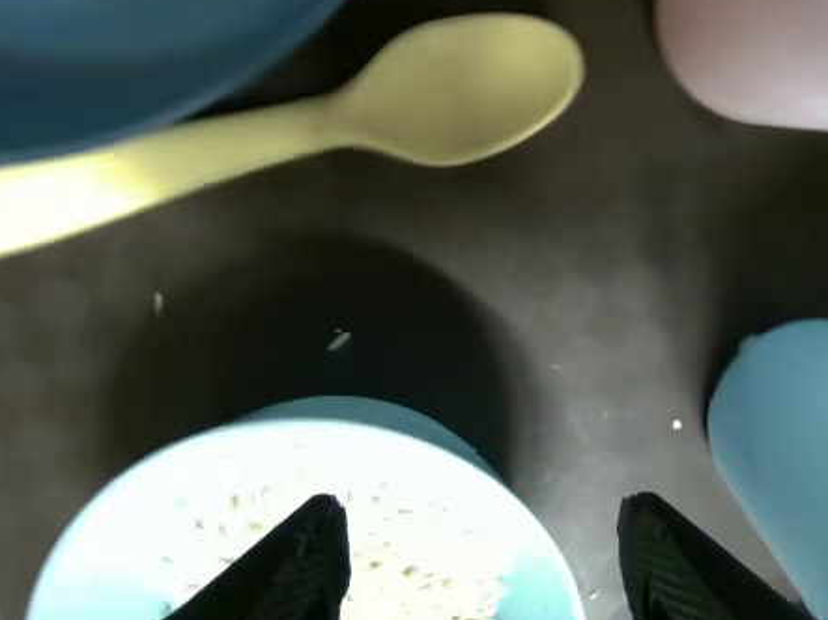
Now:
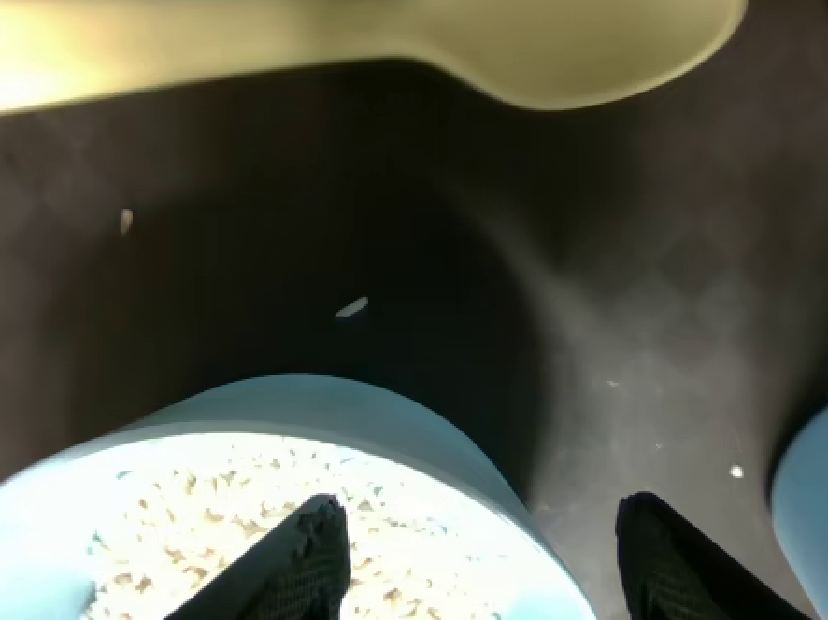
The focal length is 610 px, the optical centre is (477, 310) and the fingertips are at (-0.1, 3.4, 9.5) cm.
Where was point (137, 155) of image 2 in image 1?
[161, 251]
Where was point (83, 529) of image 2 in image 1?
[153, 552]
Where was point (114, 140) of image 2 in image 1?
[144, 243]
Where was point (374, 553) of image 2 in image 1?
[389, 538]
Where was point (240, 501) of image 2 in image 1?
[273, 510]
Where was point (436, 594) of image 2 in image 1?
[446, 567]
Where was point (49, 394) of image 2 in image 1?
[113, 445]
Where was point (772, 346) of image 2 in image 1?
[679, 315]
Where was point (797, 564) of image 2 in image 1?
[738, 491]
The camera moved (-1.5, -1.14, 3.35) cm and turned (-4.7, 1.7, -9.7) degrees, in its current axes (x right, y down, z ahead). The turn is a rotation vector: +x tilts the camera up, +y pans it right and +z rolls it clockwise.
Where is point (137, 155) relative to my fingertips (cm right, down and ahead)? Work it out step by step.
In image 1: (161, 251)
Lens distortion: small
With the camera's turn undone = (161, 251) rotated by (4.7, -1.7, 9.7) degrees = (152, 143)
Shift in x = 152 - 137 = 15 px
Pixels from centre = 152 - 477 = -325 px
Depth = (focal length * move right - pixels from centre * move ahead) / shift = (610 * (-1.5) - (-325) * 3.35) / 15 = (-915 - (-1088.75)) / 15 = 173.75 / 15 = 11.6 cm
Right of the camera = (x - centre x) * depth / focal length = (137 - 477) * 11.6 / 610 = -6.5 cm
Down from the camera = (y - centre y) * depth / focal length = (155 - 310) * 11.6 / 610 = -2.9 cm
Offset = (right, down, depth) - fingertips = (-6.5, -2.9, 11.6) - (-0.1, 3.4, 9.5) = (-6.4, -6.3, 2.1) cm
If I closed now, would that point be between the fingertips? no
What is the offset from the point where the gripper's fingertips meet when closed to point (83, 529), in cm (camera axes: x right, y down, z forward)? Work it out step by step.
In image 1: (153, 552)
Lens distortion: small
With the camera's turn undone = (153, 552) rotated by (4.7, -1.7, 9.7) degrees = (106, 441)
Shift in y = 441 - 529 = -88 px
Pixels from centre = 441 - 310 = 131 px
Depth = (focal length * move down - pixels from centre * move ahead) / shift = (610 * (-1.14) - 131 * 3.35) / (-88) = (-695.4 - 438.85) / (-88) = -1134.25 / (-88) = 12.9 cm
Right of the camera: about -8.5 cm
Down from the camera: about 4.7 cm
Offset = (right, down, depth) - fingertips = (-8.5, 4.7, 12.9) - (-0.1, 3.4, 9.5) = (-8.4, 1.3, 3.4) cm
If I closed now, would that point be between the fingertips? no
